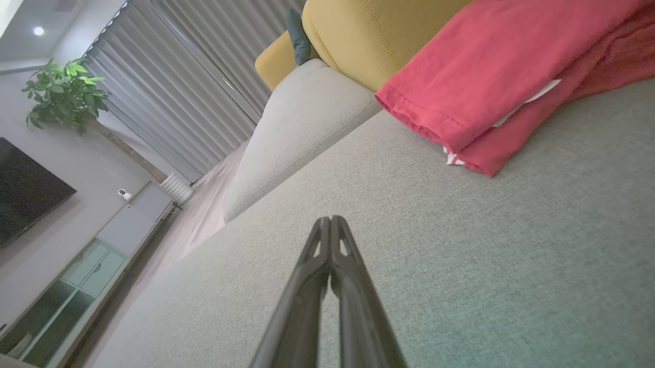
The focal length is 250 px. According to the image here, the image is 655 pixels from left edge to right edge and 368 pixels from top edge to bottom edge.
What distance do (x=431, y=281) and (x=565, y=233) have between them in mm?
79

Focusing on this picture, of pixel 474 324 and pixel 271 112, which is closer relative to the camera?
pixel 474 324

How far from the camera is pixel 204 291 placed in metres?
0.337

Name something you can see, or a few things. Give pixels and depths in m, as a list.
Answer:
- potted plant (64, 92): 2.465 m
- red garment (486, 81): 0.190 m

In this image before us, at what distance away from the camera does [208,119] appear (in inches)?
144.70

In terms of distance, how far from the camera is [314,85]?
106.8cm

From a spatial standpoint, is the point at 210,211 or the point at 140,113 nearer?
the point at 210,211

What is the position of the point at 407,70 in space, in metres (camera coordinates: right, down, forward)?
(0.082, -0.140, 0.260)

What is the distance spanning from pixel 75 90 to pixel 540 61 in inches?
152.39

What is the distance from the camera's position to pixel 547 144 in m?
0.175

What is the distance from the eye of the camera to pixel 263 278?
270 mm

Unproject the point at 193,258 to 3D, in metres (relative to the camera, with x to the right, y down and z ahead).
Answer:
(-0.255, 0.102, 0.474)

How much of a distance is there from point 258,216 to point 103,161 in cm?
356.8

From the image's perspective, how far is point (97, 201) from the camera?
255.4cm

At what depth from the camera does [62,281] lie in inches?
69.92

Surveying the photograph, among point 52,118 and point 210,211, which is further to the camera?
point 52,118

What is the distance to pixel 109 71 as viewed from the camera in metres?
3.210

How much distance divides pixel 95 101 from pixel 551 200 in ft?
12.695
